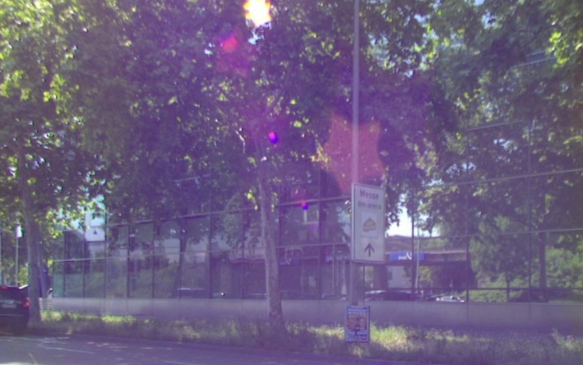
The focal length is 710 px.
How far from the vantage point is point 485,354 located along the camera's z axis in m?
15.4

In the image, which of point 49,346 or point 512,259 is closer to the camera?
point 49,346

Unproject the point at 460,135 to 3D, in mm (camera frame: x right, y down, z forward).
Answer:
(4884, -1284, 20408)

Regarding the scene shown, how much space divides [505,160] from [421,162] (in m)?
12.0

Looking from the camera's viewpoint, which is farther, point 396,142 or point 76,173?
point 76,173

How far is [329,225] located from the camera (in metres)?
37.9

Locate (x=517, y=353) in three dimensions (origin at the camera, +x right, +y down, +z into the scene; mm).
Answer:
(5123, 3722, 15447)

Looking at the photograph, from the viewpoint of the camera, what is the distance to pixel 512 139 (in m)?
31.9

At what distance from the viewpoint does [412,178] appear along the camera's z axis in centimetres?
2006

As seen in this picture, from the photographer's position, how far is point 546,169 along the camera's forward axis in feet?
97.4

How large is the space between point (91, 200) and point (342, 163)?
614 inches

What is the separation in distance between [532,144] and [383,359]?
1780cm

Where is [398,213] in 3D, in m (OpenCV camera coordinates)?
(3.18, 0.90, 20.88)

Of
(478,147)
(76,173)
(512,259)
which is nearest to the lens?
(76,173)

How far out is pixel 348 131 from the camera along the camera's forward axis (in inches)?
805

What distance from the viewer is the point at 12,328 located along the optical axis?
2574 cm

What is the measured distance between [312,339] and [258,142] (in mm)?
6024

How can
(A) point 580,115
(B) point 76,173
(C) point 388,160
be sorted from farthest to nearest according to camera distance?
1. (B) point 76,173
2. (C) point 388,160
3. (A) point 580,115

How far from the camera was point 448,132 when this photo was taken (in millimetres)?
20522

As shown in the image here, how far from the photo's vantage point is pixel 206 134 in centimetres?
2208

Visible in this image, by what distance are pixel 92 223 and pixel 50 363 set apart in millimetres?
20611

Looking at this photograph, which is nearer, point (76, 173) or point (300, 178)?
point (300, 178)

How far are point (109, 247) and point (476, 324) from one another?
35.5 m
